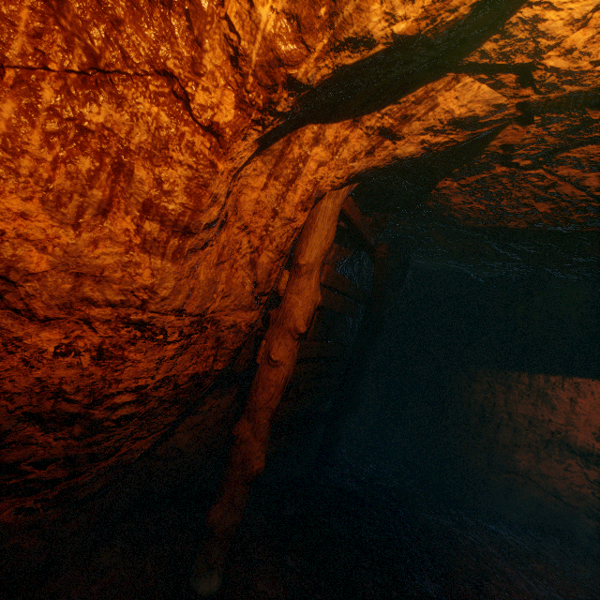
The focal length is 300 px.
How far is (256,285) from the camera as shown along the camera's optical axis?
2.84 meters

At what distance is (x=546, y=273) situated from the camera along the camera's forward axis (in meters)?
4.92

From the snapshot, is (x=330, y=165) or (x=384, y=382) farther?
(x=384, y=382)

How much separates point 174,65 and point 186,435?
3.49m

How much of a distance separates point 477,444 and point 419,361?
1.96 m

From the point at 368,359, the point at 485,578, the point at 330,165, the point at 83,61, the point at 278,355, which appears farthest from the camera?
the point at 368,359

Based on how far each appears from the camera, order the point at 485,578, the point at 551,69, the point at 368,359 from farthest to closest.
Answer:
the point at 368,359, the point at 485,578, the point at 551,69

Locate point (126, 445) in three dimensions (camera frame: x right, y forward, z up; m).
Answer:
(-1.52, 2.63, -1.28)

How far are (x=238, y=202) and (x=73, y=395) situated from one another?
184 cm

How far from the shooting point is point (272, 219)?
267 centimetres

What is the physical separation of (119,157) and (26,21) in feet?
1.94

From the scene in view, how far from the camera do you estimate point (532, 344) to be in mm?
5816

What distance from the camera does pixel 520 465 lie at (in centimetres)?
596

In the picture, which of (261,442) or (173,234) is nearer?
(173,234)

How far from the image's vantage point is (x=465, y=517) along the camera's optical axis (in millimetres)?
5398

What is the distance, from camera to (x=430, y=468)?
20.3 ft

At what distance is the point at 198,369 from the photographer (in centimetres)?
280

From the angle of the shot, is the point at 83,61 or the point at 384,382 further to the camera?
the point at 384,382

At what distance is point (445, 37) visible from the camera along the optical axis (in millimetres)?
1567

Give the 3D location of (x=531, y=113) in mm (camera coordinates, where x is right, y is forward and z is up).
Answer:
(1590, 2064, 1281)

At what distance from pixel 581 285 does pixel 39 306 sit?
23.6 ft

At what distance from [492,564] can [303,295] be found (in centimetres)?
489

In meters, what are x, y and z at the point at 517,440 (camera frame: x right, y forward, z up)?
(4.37, 6.01, -2.81)
